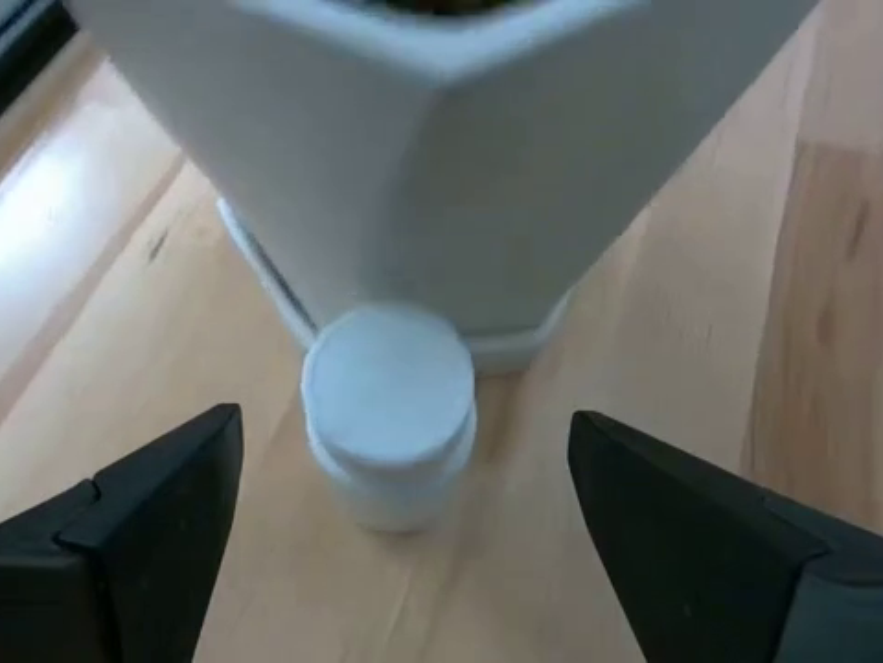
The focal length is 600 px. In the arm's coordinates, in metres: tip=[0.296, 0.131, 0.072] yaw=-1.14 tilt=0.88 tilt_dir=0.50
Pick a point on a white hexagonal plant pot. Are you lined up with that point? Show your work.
White hexagonal plant pot: at (449, 166)
Where the gripper would land, going straight down: (416, 453)
Error right in the picture ≈ 0.007 m
Error up in the picture ≈ 0.028 m
Picture right, in the arm's axes = (cos(yaw), sin(yaw)) = (cos(-1.14), sin(-1.14)) = (0.418, -0.909)
Picture up, in the arm's axes = (-sin(yaw), cos(yaw)) = (0.909, 0.418)
Move = error right × picture right + error up × picture up = 0.007 × (0.418, -0.909) + 0.028 × (0.909, 0.418) = (0.028, 0.005) m
New position = tip + move = (0.296, 0.131) + (0.028, 0.005) = (0.324, 0.136) m
Distance to move = √(0.028² + 0.005²) = 0.028 m
Lined up (within 0.02 m)? 0.028 ≥ 0.02, so no
